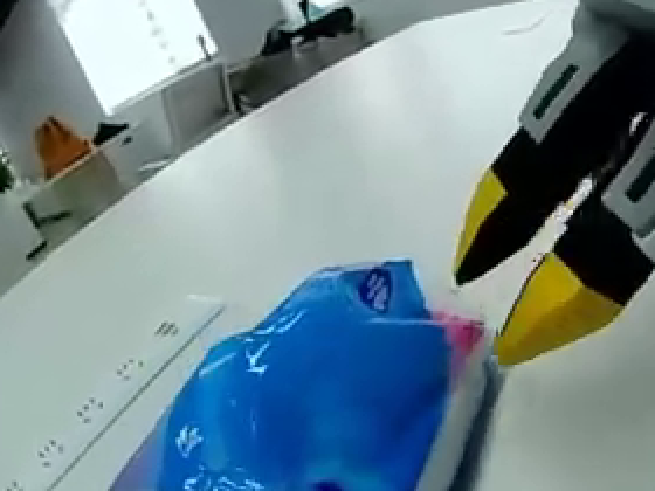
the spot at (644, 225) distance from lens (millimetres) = 125
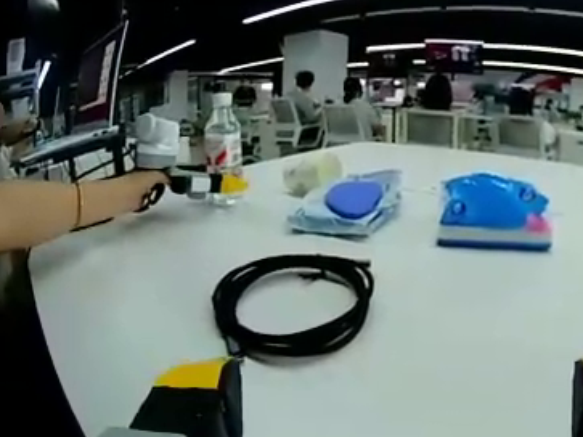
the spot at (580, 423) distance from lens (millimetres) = 54
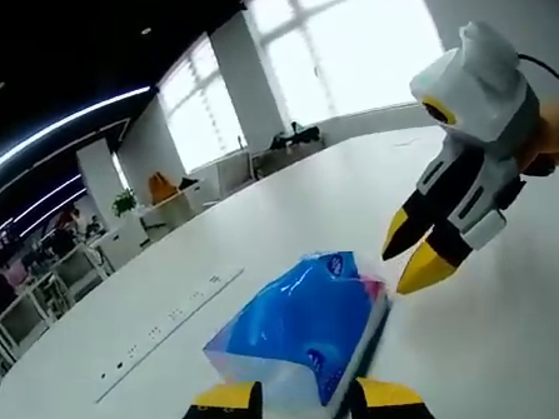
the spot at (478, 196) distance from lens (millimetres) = 138
